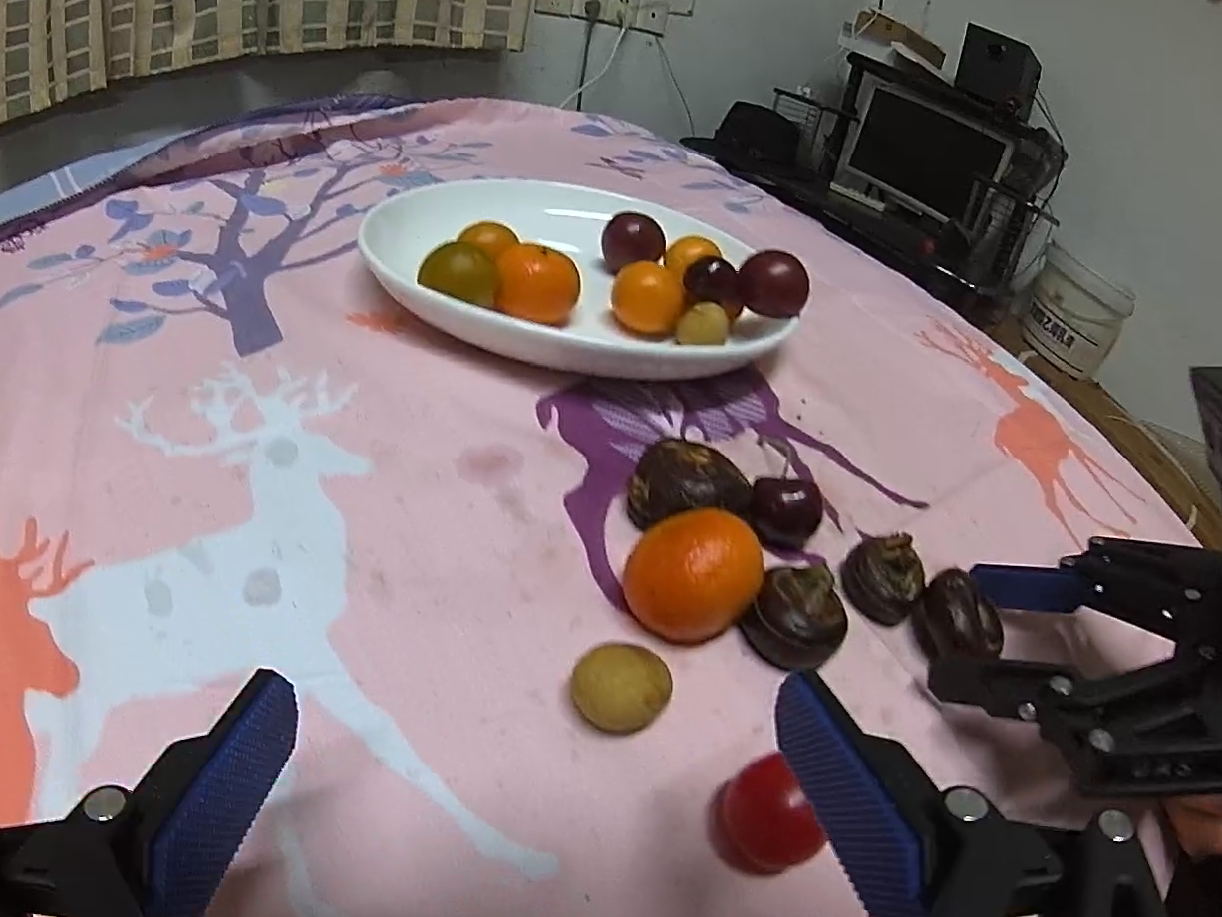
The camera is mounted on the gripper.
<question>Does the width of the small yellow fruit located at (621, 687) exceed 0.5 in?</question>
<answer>yes</answer>
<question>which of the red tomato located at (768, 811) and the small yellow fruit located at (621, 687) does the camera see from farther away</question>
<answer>small yellow fruit</answer>
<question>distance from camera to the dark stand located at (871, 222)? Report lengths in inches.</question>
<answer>39.8</answer>
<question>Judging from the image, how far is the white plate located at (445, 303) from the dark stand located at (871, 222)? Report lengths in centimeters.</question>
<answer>116.4</answer>
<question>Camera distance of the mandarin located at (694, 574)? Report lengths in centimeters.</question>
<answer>16.7</answer>
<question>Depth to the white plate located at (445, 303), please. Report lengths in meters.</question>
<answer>0.245</answer>
